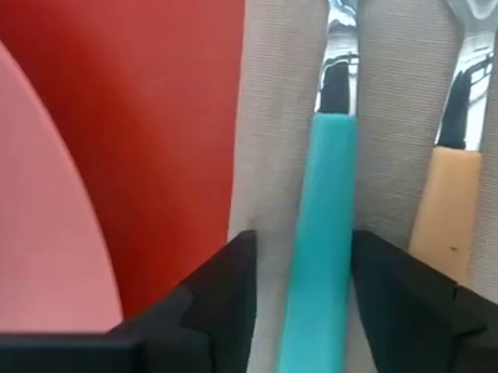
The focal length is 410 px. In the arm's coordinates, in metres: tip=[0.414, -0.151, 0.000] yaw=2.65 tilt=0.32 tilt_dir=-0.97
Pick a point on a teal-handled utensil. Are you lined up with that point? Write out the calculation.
Teal-handled utensil: pixel (326, 184)
Going straight down, the gripper lands at: (310, 249)
Gap right in the picture ~ 0.006 m
Gap up in the picture ~ 0.021 m
Picture right, in the arm's axes = (cos(yaw), sin(yaw)) = (cos(2.65), sin(2.65)) = (-0.882, 0.472)
Picture up, in the arm's axes = (-sin(yaw), cos(yaw)) = (-0.472, -0.882)
Move = gap right * picture right + gap up * picture up = 0.006 * (-0.882, 0.472) + 0.021 * (-0.472, -0.882) = (-0.015, -0.016) m
Target = tip + move = (0.414, -0.151) + (-0.015, -0.016) = (0.399, -0.167) m
Distance to move = sqrt((-0.015)**2 + (-0.016)**2) = 0.022 m
Lined up (within 0.02 m)? 0.022 >= 0.02, so no
